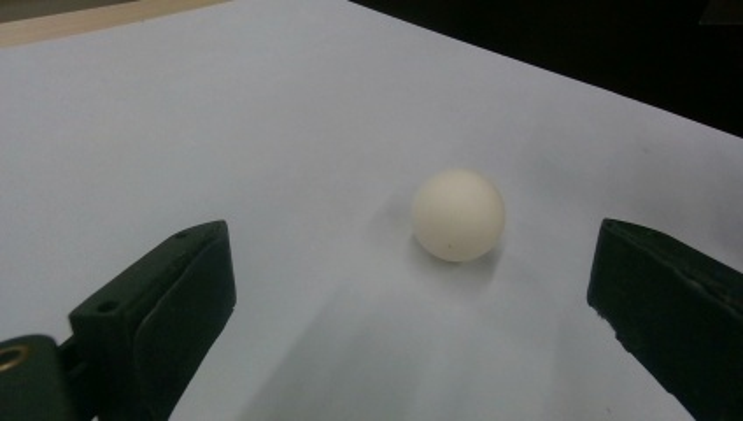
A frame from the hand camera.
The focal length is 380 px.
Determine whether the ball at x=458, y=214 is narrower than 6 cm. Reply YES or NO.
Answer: YES
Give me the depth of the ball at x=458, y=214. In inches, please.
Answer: 6.0 in
